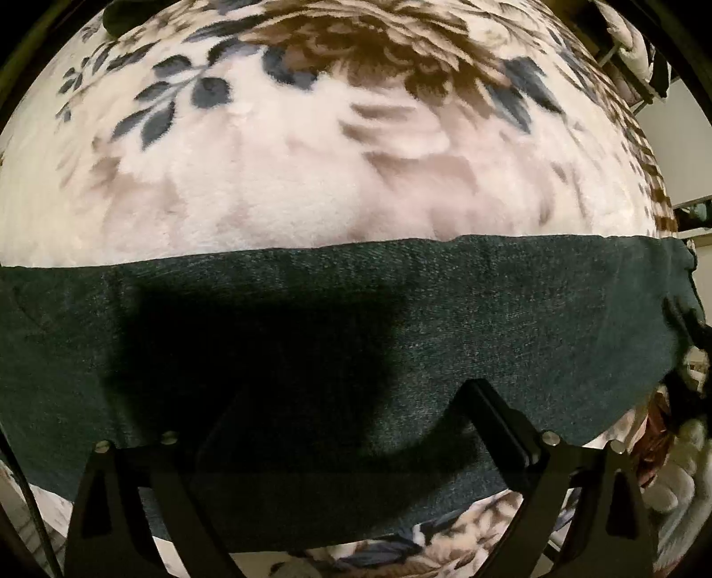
**Question:** Looking at this photo, what's the depth of the surface at (451, 398), in centimetres?
**Answer:** around 10.7cm

**Question:** Measure the straight-line distance from the surface at (285, 444) to the surface at (509, 340). Give it in centimetres.
**Answer:** around 10.7cm

**Question:** what depth is the surface at (414, 306) at
Give it in centimetres.
**Answer:** around 10.1cm

**Question:** From the camera, how far is the surface at (285, 444), in centimetres?
**Answer:** around 9.6cm

**Question:** What's the camera's distance to the surface at (426, 483), in centimetres?
**Answer:** around 10.8cm

**Question:** How far is the surface at (457, 372) from me, looking through this camera, in centimetres?
**Answer:** around 10.6cm

**Question:** Report the depth value at the surface at (509, 340). Give it in centimetres.
**Answer:** around 11.0cm

